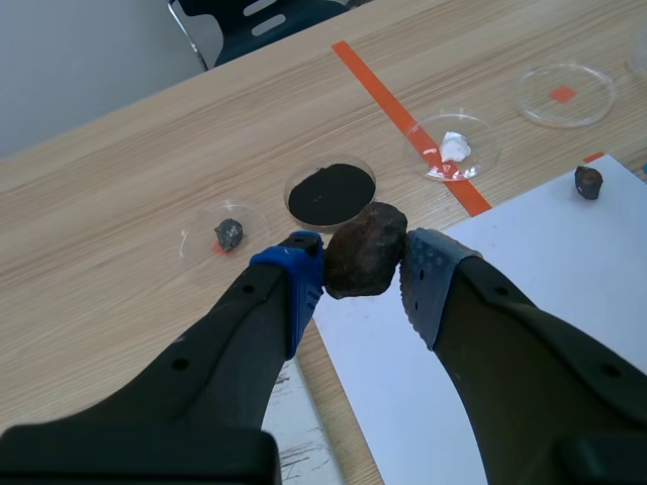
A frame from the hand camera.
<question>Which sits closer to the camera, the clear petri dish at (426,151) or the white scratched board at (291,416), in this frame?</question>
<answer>The white scratched board</answer>
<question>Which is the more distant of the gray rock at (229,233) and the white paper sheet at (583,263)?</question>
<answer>The gray rock</answer>
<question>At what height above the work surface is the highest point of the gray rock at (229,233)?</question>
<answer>2.0 cm</answer>
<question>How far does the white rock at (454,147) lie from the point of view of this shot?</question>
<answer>37.0 cm</answer>
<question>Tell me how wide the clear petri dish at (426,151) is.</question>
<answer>9.2 cm</answer>
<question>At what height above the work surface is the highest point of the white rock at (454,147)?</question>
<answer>1.6 cm</answer>
